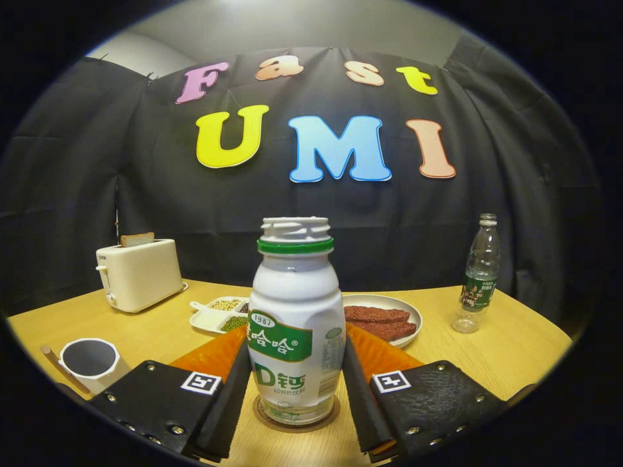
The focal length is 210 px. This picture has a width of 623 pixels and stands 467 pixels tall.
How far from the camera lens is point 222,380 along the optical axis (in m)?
0.06

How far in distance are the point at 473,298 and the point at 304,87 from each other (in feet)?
2.93

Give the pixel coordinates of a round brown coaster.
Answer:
(297, 423)

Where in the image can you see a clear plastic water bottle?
(479, 275)

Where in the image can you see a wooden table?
(501,353)

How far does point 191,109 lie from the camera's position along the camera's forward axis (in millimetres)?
655

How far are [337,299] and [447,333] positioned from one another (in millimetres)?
323

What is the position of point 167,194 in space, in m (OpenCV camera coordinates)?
(-0.545, -0.177, 0.669)

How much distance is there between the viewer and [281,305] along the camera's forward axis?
8.5cm

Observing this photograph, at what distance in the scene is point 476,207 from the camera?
2.026 feet

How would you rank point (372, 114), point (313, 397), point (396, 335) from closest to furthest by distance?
point (313, 397)
point (396, 335)
point (372, 114)

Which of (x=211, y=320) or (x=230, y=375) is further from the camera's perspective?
(x=211, y=320)

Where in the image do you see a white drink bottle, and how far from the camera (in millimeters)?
(295, 323), 83 millimeters

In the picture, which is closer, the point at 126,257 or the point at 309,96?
the point at 126,257

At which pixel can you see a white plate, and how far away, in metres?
[402,342], 0.241 metres

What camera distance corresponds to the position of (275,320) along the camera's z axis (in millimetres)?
84

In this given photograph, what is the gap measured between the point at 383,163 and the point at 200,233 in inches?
26.53

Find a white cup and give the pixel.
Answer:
(89, 363)

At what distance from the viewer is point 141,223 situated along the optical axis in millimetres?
681

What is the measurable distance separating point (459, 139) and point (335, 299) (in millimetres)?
901

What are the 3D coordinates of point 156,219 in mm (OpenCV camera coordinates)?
(-604, -71, 675)

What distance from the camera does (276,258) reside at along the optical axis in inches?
3.49

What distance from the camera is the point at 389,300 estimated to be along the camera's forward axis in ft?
1.29
